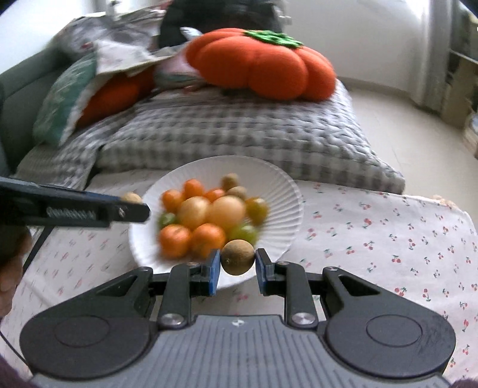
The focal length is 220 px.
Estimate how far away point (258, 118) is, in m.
0.369
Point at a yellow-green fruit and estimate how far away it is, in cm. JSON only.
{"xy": [238, 256], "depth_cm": 13.6}
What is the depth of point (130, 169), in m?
0.421
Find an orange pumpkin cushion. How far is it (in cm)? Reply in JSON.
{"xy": [268, 62], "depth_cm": 35.3}
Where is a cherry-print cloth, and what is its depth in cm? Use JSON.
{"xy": [415, 247], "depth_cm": 23.0}
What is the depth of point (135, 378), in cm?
3.3
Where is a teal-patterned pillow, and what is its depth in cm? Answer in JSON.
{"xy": [70, 93], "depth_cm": 39.9}
